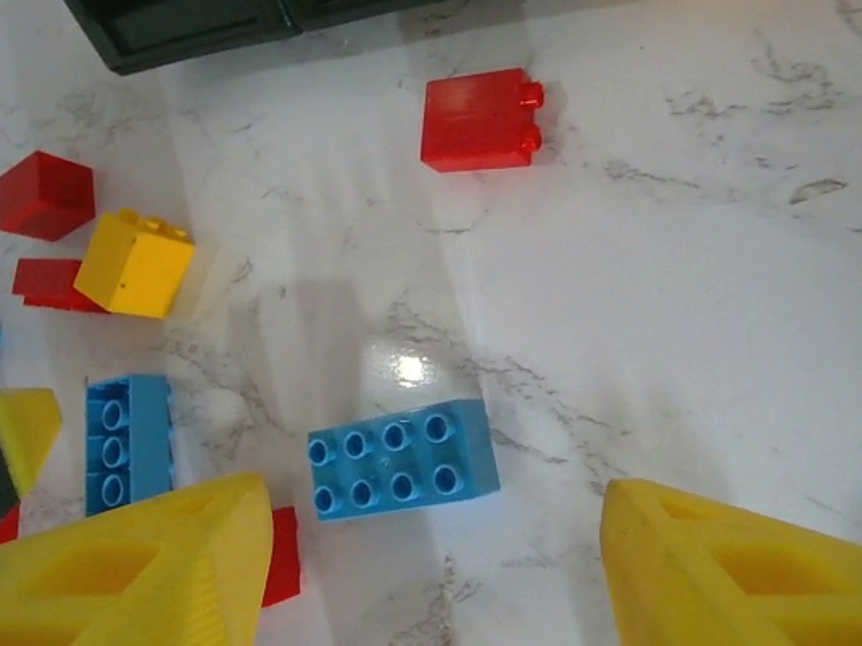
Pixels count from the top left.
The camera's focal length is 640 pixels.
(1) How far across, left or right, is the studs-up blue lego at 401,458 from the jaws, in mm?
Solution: 12 millimetres to the left
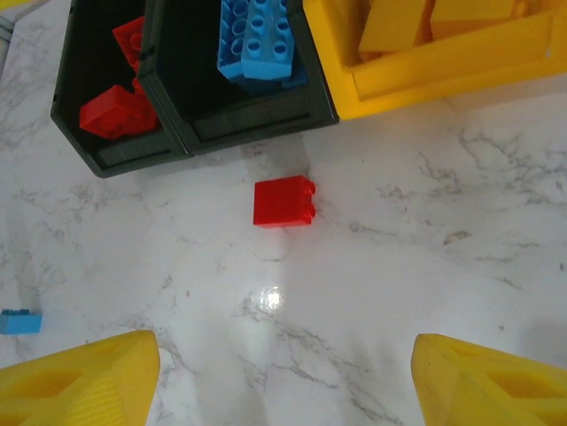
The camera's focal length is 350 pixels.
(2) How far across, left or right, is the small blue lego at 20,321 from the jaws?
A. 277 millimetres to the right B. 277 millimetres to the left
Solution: B.
